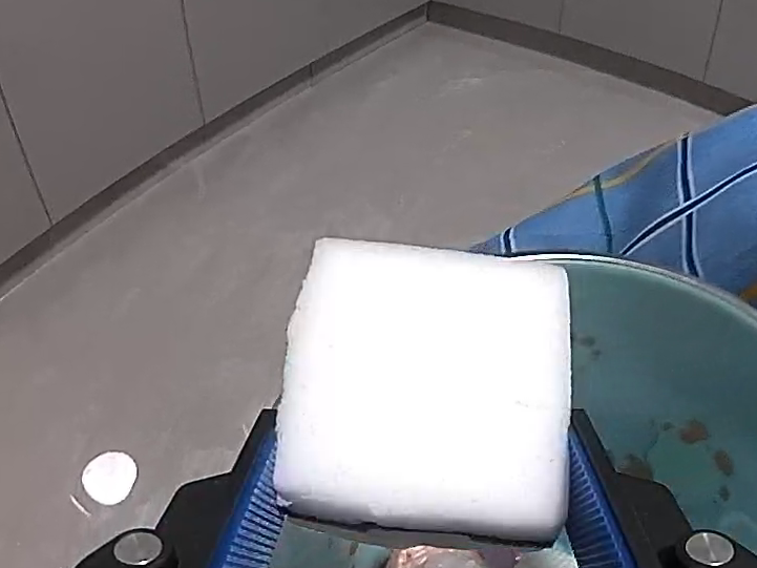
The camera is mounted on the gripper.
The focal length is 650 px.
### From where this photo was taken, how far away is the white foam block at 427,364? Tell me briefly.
Roughly 115mm.

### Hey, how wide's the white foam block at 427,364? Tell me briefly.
Approximately 51mm.

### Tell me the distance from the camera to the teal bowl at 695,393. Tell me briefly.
Depth: 269mm.

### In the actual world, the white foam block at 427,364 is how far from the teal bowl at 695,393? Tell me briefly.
About 201mm.

